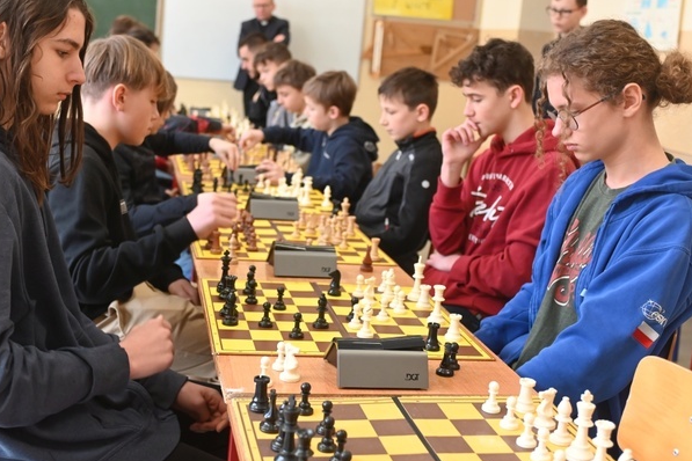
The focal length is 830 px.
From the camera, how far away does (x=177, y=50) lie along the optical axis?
9819 millimetres

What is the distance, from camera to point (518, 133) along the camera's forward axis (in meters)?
3.32

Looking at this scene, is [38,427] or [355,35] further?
[355,35]

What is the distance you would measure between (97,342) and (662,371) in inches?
50.5

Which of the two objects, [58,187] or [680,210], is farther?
[58,187]

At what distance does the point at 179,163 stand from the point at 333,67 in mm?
5261

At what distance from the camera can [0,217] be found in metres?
1.52

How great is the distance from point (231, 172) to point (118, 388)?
2.70 meters

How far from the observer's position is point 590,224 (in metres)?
2.31

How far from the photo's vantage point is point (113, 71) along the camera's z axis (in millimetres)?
2793

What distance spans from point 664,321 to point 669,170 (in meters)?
0.39

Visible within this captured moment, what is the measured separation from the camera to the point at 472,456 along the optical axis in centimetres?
154

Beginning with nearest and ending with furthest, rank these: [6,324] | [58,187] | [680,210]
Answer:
1. [6,324]
2. [680,210]
3. [58,187]

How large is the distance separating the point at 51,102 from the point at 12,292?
43 cm

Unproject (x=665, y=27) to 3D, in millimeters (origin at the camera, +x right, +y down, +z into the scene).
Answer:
(2419, -1540, 6353)

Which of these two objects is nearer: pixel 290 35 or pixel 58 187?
pixel 58 187

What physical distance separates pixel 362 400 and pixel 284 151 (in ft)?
15.2

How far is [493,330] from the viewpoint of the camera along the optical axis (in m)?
2.62

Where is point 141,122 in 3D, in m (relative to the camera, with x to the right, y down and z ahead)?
(-0.72, -0.38, 2.89)

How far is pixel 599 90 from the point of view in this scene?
2.12 metres

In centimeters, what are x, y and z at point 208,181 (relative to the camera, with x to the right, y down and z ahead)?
(-75, -27, 449)

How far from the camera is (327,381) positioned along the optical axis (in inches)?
72.6

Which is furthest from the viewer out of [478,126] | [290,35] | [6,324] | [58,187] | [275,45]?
[290,35]
